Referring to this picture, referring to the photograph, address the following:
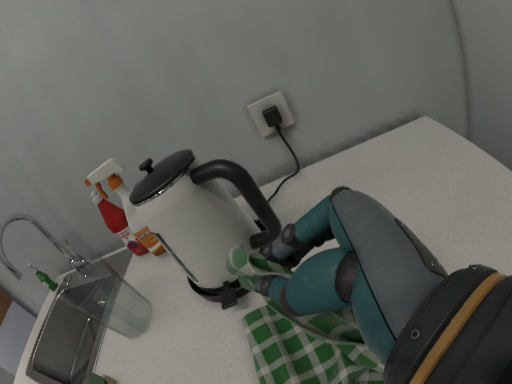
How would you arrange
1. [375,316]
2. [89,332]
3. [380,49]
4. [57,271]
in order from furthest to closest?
1. [57,271]
2. [89,332]
3. [380,49]
4. [375,316]

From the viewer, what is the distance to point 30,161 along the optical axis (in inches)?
20.49

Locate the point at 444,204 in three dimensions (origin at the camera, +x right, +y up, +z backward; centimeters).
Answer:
(30.6, -2.0, -29.7)

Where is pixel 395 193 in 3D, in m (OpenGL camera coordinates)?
(0.249, -0.003, -0.370)

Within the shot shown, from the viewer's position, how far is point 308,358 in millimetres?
234

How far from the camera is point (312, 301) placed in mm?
98

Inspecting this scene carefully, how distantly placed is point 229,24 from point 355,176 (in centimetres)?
41.0

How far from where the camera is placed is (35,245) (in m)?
0.740

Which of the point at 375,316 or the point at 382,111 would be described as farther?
the point at 382,111

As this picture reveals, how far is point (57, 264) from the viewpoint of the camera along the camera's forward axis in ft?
2.658

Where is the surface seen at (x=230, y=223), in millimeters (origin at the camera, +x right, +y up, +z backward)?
(-37, -46, -338)

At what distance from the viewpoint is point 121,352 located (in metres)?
0.351

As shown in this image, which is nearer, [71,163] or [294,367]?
[294,367]

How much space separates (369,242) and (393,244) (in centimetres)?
1.0

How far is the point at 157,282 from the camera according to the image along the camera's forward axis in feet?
1.578

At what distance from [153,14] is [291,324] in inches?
24.43

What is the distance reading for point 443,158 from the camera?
0.363 meters

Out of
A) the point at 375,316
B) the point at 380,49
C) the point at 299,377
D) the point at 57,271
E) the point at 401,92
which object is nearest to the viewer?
the point at 375,316

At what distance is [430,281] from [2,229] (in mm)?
881

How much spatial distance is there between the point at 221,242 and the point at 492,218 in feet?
1.376

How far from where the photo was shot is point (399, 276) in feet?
0.218

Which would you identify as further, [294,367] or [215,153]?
[215,153]

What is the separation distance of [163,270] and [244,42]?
539 millimetres
